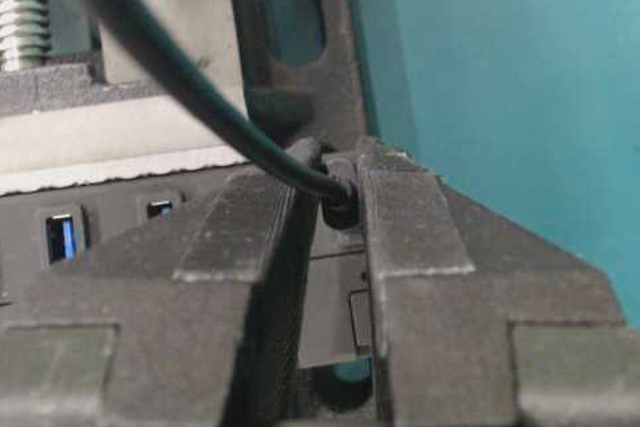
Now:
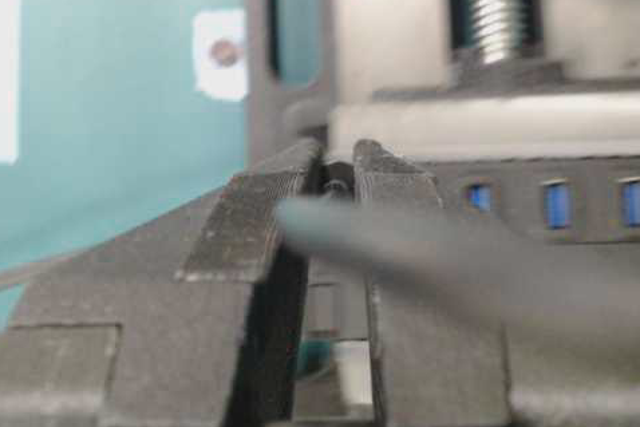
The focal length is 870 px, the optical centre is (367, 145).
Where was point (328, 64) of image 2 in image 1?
out of view
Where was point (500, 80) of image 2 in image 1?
[4, 95]
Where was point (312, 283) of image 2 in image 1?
out of view
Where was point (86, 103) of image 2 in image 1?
out of view
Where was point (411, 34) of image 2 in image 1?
out of view
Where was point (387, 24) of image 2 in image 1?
out of view
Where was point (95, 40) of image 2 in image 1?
out of view
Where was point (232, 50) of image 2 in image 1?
out of view
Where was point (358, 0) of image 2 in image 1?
out of view
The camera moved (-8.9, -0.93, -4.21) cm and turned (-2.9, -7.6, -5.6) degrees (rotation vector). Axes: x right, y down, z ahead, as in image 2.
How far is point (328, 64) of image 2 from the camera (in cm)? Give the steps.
In image 1: out of view, so can't triangulate
Depth ≈ 28.1 cm
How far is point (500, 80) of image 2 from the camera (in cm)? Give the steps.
In image 1: (4, 95)
Lens distortion: small
Corrected for the turn = (4, 95) rotated by (2.9, 7.6, 5.6) degrees = (140, 25)
Shift in x = 140 − 500 = -360 px
Pixels from centre = 140 − 367 = -227 px
Depth = (focal length × move right − pixels from centre × move ahead) / shift = (870 × (-8.9) − (-227) × (-4.21)) / (-360) = (-7743 − 955.67) / (-360) = -8698.67 / (-360) = 24.2 cm
